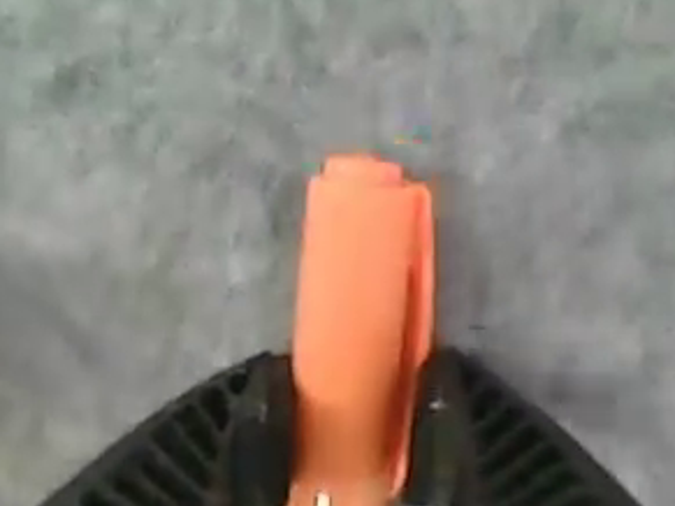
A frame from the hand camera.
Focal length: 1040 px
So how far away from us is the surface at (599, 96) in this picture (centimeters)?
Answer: Roughly 11.2 centimeters
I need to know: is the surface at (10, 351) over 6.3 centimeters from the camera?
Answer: Yes
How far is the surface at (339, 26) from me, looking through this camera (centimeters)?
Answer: Roughly 11.6 centimeters
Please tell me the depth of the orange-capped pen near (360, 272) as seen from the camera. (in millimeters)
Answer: Roughly 114 millimeters
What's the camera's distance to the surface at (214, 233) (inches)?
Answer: Roughly 4.8 inches
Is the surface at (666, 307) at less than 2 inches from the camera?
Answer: No
